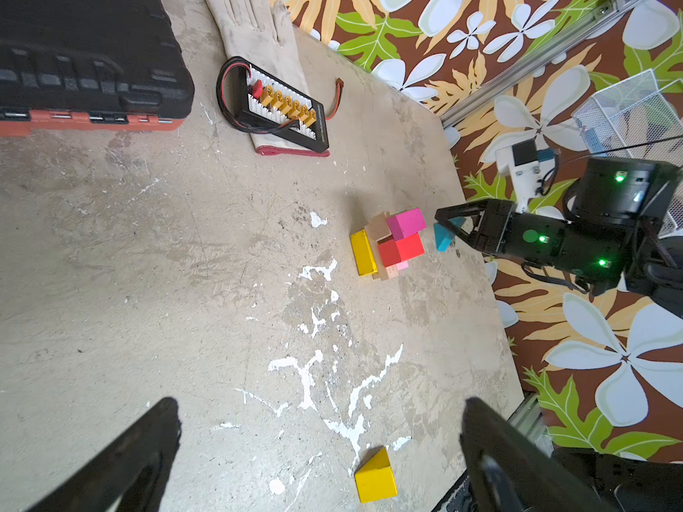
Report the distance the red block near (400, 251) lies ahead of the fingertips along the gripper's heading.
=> 26.5 cm.
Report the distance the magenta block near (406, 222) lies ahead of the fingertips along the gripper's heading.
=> 27.8 cm.
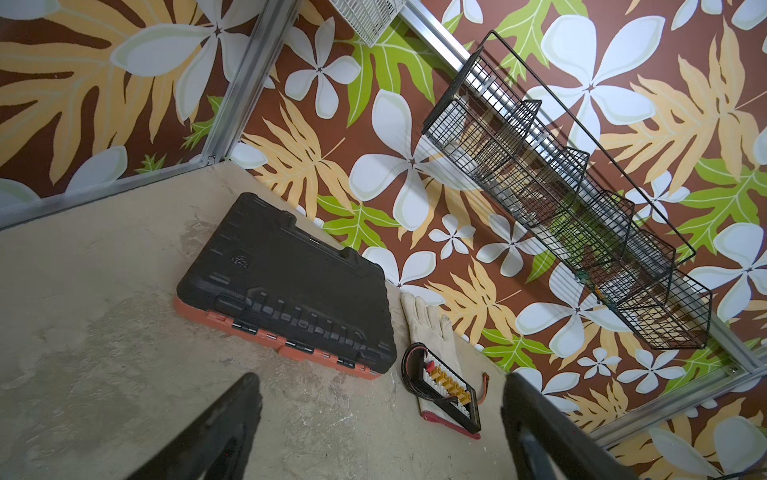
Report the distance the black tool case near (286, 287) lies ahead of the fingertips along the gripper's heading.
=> 19.8 cm.
